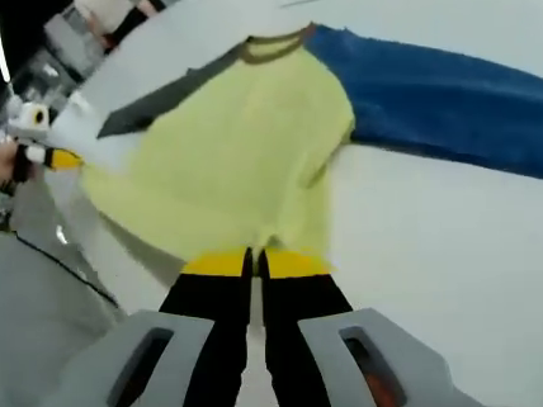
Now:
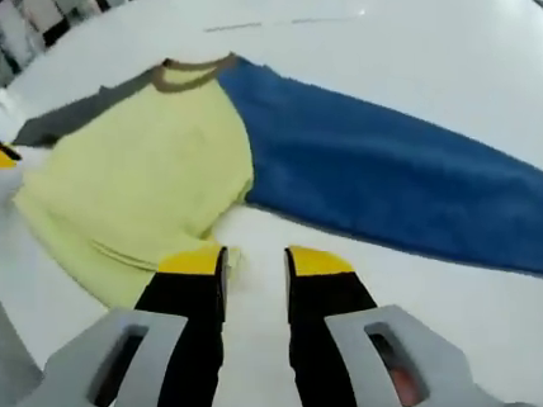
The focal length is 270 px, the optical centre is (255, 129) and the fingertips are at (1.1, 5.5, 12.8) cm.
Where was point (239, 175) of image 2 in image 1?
[342, 120]
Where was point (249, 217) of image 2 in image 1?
[356, 154]
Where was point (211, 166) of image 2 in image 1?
[315, 118]
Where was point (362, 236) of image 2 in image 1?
[456, 157]
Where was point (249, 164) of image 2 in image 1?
[349, 112]
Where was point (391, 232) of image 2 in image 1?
[477, 153]
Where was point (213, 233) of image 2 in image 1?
[326, 172]
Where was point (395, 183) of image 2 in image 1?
[473, 113]
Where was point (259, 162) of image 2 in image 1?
[357, 109]
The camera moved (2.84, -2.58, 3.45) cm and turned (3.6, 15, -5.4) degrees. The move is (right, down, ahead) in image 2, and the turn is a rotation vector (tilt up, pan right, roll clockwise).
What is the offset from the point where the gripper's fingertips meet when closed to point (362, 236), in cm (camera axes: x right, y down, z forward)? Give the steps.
In image 1: (456, 157)
Lens distortion: large, but it mostly cancels out here
Without the rotation = (456, 157) rotated by (-3.6, -15, 5.4) degrees = (360, 183)
Parallax in y = 183 − 236 = -53 px
Pixels from centre = 183 − 129 = 54 px
Depth = (focal length × move down − pixels from centre × move ahead) / parallax = (270 × (-2.58) − 54 × 3.45) / (-53) = (-696.6 − 186.3) / (-53) = -882.9 / (-53) = 16.7 cm
Right of the camera ≈ 7.5 cm
Down from the camera ≈ 7.5 cm
From the fingertips = (right, down, depth) − fingertips = (7.5, 7.5, 16.7) − (1.1, 5.5, 12.8) = (6.4, 2.0, 3.9) cm
Between the fingers? no
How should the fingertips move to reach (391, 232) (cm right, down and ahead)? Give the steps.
In image 1: (477, 153)
Lens distortion: too large to triangulate
Estimated depth ≈ 15.1 cm
Right of the camera ≈ 8.9 cm
Down from the camera ≈ 6.7 cm
From the fingertips = (right, down, depth) − fingertips = (8.9, 6.7, 15.1) − (1.1, 5.5, 12.8) = (7.8, 1.2, 2.3) cm
Between the fingers? no
